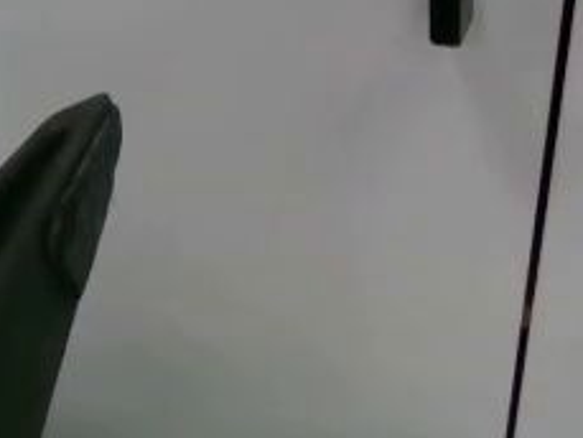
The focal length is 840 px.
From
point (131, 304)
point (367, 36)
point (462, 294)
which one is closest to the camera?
point (367, 36)

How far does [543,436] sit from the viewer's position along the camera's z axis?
0.45 m

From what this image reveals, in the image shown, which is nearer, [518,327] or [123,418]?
[518,327]

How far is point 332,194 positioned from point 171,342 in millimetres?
176

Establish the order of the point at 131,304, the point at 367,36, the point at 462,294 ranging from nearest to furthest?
1. the point at 367,36
2. the point at 462,294
3. the point at 131,304

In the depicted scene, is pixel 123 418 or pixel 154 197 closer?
pixel 154 197

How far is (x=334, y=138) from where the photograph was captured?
350 millimetres

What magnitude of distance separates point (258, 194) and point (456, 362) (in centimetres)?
13.7

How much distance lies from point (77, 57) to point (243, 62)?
0.08 metres

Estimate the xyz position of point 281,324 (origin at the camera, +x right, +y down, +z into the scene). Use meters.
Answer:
(-0.005, 0.056, 0.455)

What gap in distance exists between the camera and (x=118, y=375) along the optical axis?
553 millimetres

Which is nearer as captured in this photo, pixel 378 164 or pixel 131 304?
pixel 378 164

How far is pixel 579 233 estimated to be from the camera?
0.34 m

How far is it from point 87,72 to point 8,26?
1.54 inches

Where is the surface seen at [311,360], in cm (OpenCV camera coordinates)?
(1.2, 7.7, 46.8)

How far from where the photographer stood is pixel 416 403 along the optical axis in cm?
46.6

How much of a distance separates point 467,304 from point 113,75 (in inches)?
7.59

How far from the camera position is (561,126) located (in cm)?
30.8

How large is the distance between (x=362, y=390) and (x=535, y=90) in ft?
0.76

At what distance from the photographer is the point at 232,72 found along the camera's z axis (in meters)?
0.34

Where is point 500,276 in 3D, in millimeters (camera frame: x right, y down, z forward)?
(95, 26, 374)

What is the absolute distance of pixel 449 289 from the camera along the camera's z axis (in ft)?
1.28

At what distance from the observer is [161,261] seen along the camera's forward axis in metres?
0.45
